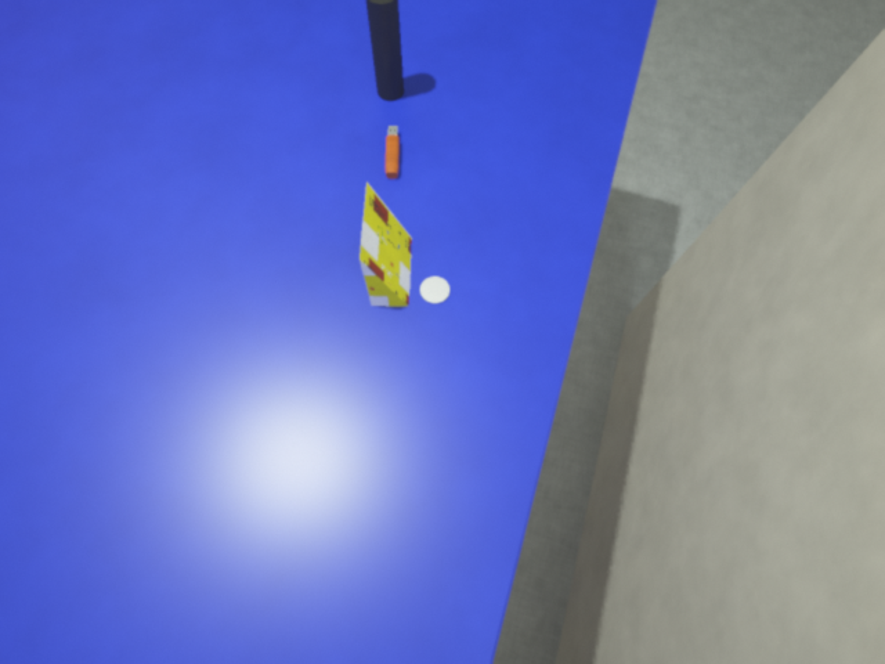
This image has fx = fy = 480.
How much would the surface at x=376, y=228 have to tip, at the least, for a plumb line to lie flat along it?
roughly 23 degrees
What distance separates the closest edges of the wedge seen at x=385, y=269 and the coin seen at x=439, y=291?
roughly 0.8 cm
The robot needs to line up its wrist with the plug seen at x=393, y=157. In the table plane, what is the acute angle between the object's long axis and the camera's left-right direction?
roughly 89 degrees
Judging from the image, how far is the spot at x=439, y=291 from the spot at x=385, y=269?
roughly 5.1 cm
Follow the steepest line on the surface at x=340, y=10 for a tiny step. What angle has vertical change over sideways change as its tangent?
roughly 0 degrees
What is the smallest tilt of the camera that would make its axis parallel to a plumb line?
roughly 23 degrees
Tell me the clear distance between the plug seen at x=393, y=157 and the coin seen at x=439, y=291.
roughly 10.1 cm
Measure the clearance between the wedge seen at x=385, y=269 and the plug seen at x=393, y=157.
roughly 5.9 cm
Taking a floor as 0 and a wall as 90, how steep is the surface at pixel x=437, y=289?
roughly 0 degrees
